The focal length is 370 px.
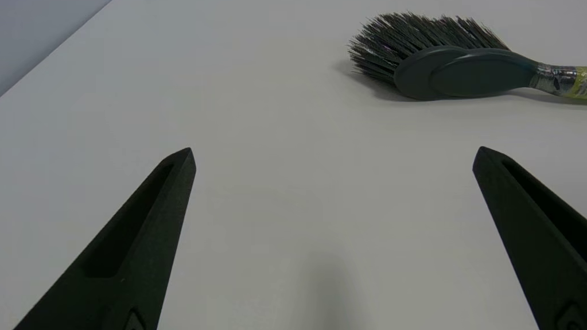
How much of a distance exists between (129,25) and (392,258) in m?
0.43

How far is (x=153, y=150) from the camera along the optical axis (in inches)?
11.27

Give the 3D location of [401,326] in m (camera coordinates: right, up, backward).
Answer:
(0.054, -0.080, -0.179)

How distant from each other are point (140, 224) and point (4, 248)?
18.5cm

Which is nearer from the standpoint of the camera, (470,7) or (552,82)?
(552,82)

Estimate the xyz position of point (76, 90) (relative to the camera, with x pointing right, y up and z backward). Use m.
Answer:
(-0.201, 0.069, -0.355)

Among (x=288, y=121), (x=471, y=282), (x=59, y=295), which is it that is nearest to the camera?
(x=59, y=295)

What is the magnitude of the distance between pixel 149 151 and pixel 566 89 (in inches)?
14.00

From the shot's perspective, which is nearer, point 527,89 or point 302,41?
point 527,89

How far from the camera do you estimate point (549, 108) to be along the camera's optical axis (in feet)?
1.07

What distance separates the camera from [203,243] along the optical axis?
8.64 inches

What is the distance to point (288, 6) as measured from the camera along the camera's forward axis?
0.52m

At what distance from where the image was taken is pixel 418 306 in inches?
7.34

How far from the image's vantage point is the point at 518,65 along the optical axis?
0.31 m

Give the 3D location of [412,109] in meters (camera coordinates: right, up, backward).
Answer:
(0.106, 0.049, -0.324)

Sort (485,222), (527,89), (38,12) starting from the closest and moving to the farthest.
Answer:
(485,222) → (527,89) → (38,12)

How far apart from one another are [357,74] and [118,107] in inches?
8.83

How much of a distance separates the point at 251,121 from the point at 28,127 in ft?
0.59

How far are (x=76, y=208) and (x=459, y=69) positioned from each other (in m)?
0.31

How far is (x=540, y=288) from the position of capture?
0.08 m

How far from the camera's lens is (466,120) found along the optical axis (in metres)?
0.31

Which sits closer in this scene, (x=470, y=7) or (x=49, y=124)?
(x=49, y=124)

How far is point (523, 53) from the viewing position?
0.41 meters
